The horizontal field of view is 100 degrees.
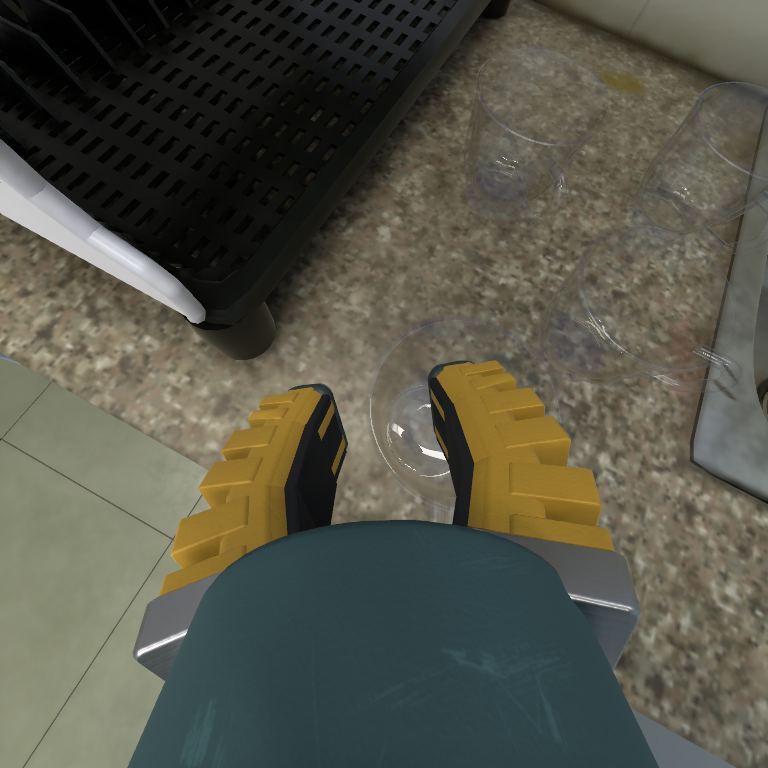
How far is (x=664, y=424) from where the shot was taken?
0.22m

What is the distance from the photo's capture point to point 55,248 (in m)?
0.23

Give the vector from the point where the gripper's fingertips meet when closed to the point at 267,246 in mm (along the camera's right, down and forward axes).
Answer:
(-64, -90, 57)

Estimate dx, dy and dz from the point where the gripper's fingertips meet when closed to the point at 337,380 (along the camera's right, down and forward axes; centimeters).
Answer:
(-3.2, -1.7, 9.8)

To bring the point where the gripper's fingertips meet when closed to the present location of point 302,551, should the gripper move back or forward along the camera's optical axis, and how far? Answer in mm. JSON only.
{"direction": "back", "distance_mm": 75}

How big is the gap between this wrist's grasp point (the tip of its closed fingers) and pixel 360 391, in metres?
0.10

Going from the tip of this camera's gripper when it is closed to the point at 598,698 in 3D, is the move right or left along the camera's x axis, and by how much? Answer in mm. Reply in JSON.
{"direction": "right", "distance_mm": 22}

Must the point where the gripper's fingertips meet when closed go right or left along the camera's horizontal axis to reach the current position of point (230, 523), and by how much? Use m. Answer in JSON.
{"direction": "left", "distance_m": 0.034}

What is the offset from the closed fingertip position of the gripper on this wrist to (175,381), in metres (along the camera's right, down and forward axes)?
(-0.136, -0.017, 0.090)

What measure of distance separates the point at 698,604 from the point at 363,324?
0.27 m

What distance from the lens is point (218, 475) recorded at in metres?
0.08

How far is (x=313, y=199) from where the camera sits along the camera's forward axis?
185mm

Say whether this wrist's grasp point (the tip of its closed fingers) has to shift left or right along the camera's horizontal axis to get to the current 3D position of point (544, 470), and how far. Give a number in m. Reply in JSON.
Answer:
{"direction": "right", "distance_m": 0.033}

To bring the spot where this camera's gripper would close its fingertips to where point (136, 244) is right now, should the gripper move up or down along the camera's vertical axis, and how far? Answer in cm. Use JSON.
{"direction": "up", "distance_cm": 9.7}

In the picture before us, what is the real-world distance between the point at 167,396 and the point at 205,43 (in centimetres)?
28.8

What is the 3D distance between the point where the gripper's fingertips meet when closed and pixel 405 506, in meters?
0.10

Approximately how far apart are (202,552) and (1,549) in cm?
134.5

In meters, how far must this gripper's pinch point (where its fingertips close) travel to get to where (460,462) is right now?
0.04

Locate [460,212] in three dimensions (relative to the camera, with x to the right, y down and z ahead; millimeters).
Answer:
(63, -140, 262)

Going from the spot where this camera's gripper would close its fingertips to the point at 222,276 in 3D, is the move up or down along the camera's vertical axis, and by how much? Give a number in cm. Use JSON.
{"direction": "up", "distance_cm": 7.5}
